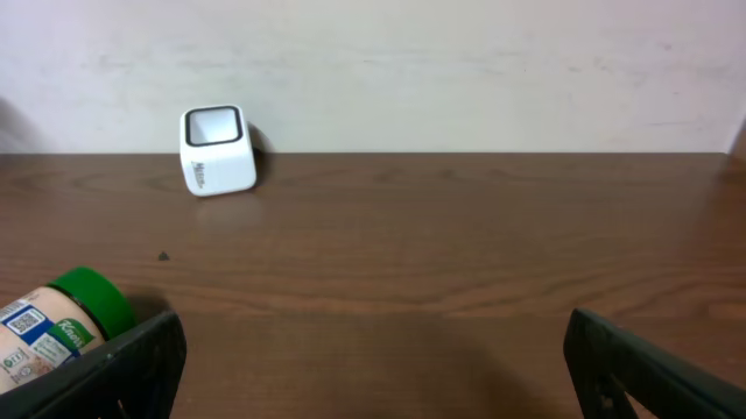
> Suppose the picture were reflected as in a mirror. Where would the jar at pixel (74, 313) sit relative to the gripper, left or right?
right
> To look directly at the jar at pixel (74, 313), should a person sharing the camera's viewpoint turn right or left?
left
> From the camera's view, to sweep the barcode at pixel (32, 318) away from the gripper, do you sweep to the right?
no
